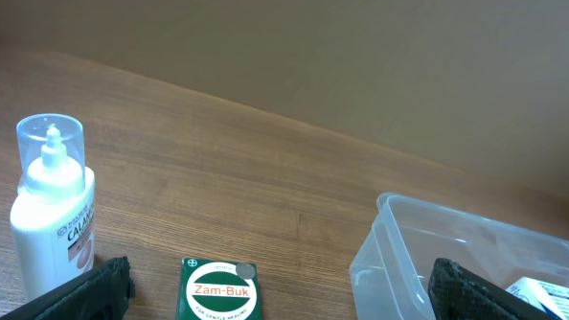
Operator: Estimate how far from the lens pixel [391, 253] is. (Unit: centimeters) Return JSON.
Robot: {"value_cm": 25.7}
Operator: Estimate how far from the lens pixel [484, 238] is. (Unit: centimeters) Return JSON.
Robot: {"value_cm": 32.6}
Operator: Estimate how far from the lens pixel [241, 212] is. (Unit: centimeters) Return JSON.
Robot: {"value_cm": 36.2}
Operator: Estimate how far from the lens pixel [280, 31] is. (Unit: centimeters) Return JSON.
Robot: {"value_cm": 53.7}
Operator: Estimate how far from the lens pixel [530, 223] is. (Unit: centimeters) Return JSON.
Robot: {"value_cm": 57.9}
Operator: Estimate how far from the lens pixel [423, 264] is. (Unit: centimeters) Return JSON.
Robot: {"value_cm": 34.5}
